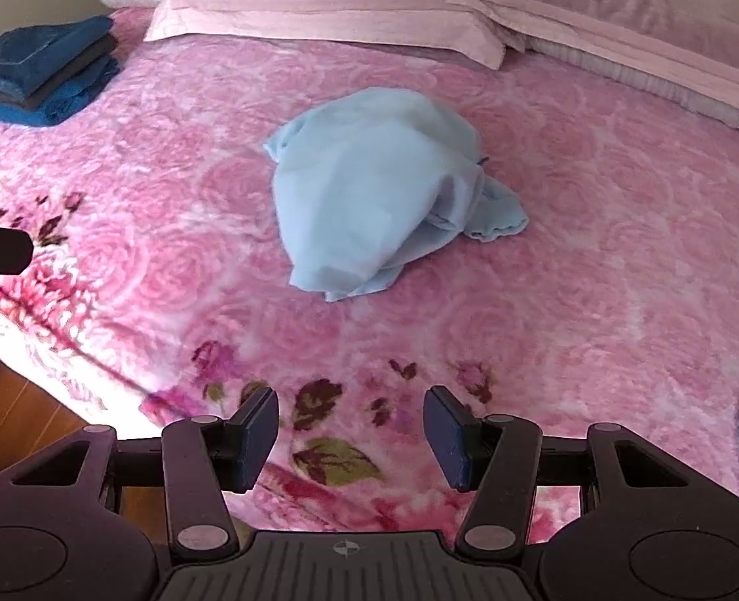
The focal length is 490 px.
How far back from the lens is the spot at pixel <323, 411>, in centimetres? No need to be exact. About 41 centimetres.
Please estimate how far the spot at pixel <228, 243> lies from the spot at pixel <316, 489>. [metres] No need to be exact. About 0.27 metres.
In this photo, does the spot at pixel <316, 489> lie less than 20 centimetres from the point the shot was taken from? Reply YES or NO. NO.
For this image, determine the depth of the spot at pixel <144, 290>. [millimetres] About 471 millimetres.
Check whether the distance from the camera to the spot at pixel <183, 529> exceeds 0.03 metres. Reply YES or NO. YES.
